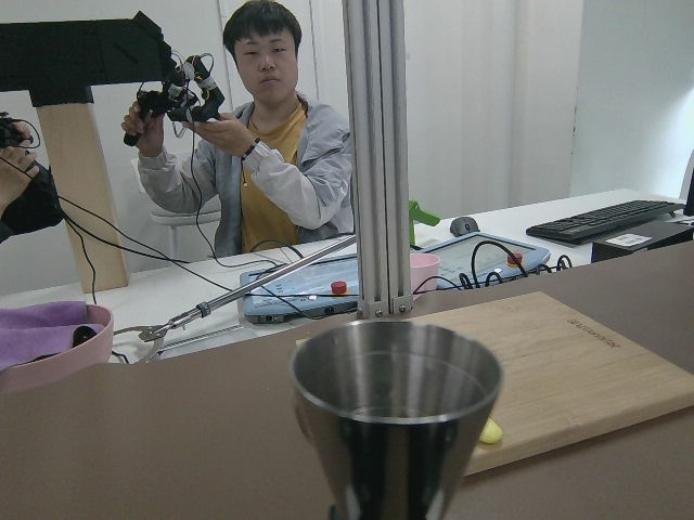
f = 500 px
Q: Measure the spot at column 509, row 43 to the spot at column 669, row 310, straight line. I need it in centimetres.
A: My estimate is 223.1 centimetres.
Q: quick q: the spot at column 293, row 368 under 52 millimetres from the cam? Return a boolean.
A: false
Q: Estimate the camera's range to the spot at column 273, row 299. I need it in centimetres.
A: Approximately 91.9 centimetres.
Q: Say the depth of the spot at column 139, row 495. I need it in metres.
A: Maybe 0.389 metres.
